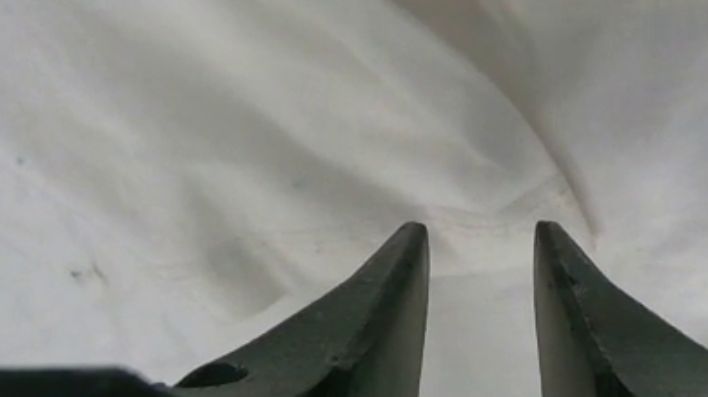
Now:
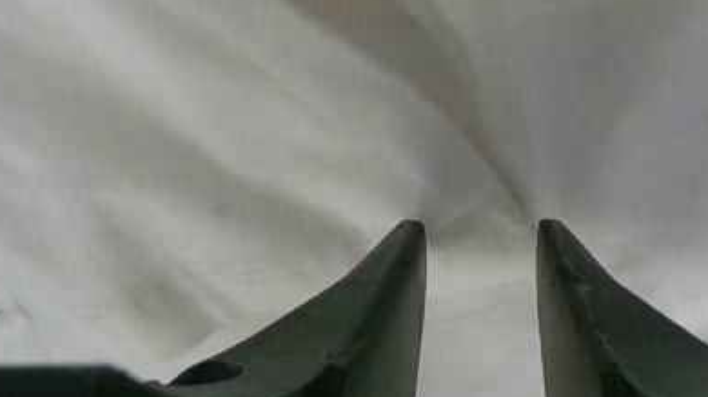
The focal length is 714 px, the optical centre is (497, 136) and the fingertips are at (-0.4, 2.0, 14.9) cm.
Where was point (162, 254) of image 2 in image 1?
[240, 224]
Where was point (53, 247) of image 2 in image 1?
[143, 213]
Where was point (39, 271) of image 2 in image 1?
[128, 233]
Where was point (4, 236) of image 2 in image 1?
[99, 201]
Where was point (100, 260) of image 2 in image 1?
[185, 226]
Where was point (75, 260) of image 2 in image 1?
[162, 225]
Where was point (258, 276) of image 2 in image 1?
[326, 246]
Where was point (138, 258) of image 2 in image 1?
[219, 226]
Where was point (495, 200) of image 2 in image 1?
[552, 183]
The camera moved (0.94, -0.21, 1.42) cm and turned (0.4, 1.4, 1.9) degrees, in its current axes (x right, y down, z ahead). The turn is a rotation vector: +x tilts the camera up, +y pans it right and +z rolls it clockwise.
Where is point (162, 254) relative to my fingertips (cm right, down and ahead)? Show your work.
Same point in image 1: (240, 224)
Lens distortion: small
With the camera's turn undone = (240, 224) rotated by (-0.4, -1.4, -1.9) degrees = (223, 239)
Shift in x = 223 - 162 = 61 px
Pixels from centre = 223 - 497 = -274 px
Depth = (focal length * move right - pixels from centre * move ahead) / shift = (714 * 0.94 - (-274) * 1.42) / 61 = (671.16 - (-389.08)) / 61 = 1060.24 / 61 = 17.4 cm
Right of the camera = (x - centre x) * depth / focal length = (162 - 497) * 17.4 / 714 = -8.2 cm
Down from the camera = (y - centre y) * depth / focal length = (254 - 136) * 17.4 / 714 = 2.9 cm
Offset = (right, down, depth) - fingertips = (-8.2, 2.9, 17.4) - (-0.4, 2.0, 14.9) = (-7.8, 0.9, 2.5) cm
Between the fingers? no
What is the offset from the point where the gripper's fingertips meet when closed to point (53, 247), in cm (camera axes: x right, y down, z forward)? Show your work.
Same point in image 1: (143, 213)
Lens distortion: small
With the camera's turn undone = (143, 213) rotated by (-0.4, -1.4, -1.9) degrees = (124, 231)
Shift in x = 124 - 53 = 71 px
Pixels from centre = 124 - 497 = -373 px
Depth = (focal length * move right - pixels from centre * move ahead) / shift = (714 * 0.94 - (-373) * 1.42) / 71 = (671.16 - (-529.66)) / 71 = 1200.82 / 71 = 16.9 cm
Right of the camera = (x - centre x) * depth / focal length = (53 - 497) * 16.9 / 714 = -10.5 cm
Down from the camera = (y - centre y) * depth / focal length = (247 - 136) * 16.9 / 714 = 2.6 cm
Offset = (right, down, depth) - fingertips = (-10.5, 2.6, 16.9) - (-0.4, 2.0, 14.9) = (-10.1, 0.6, 2.0) cm
Between the fingers? no
